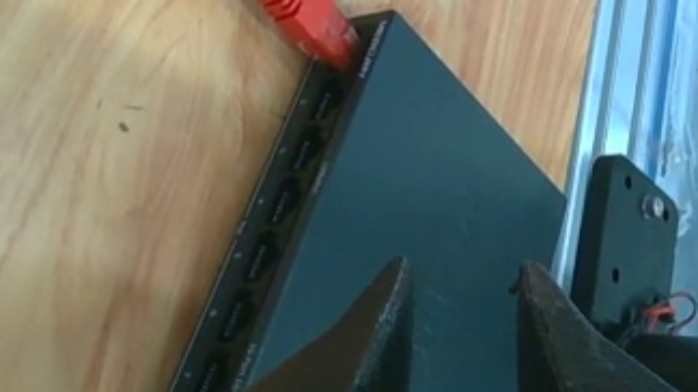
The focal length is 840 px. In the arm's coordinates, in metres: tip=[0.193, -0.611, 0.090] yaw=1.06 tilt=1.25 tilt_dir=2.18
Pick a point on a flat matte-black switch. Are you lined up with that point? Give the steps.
Flat matte-black switch: pixel (415, 192)
Where the gripper would land if lowered vertically: (261, 291)
Offset right in the picture ~ 0.044 m
Offset up in the picture ~ 0.027 m
Picture right, in the arm's axes = (cos(yaw), sin(yaw)) = (cos(1.06), sin(1.06)) = (0.489, 0.872)
Picture up, in the arm's axes = (-sin(yaw), cos(yaw)) = (-0.872, 0.489)
Move = offset right * picture right + offset up * picture up = 0.044 * (0.489, 0.872) + 0.027 * (-0.872, 0.489) = (-0.002, 0.052) m
New position = tip + move = (0.193, -0.611) + (-0.002, 0.052) = (0.191, -0.559) m
Distance to move = sqrt((-0.002)**2 + 0.052**2) = 0.052 m
Lined up (within 0.02 m)? 0.052 >= 0.02, so no
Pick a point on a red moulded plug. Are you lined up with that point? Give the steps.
Red moulded plug: pixel (300, 3)
Where the gripper would land if lowered vertically: (261, 291)
Offset right in the picture ~ 0.008 m
Offset up in the picture ~ 0.068 m
Picture right, in the arm's axes = (cos(yaw), sin(yaw)) = (cos(1.06), sin(1.06)) = (0.489, 0.872)
Picture up, in the arm's axes = (-sin(yaw), cos(yaw)) = (-0.872, 0.489)
Move = offset right * picture right + offset up * picture up = 0.008 * (0.489, 0.872) + 0.068 * (-0.872, 0.489) = (-0.055, 0.040) m
New position = tip + move = (0.193, -0.611) + (-0.055, 0.040) = (0.138, -0.571) m
Distance to move = sqrt((-0.055)**2 + 0.040**2) = 0.068 m
Lined up (within 0.02 m)? 0.068 >= 0.02, so no
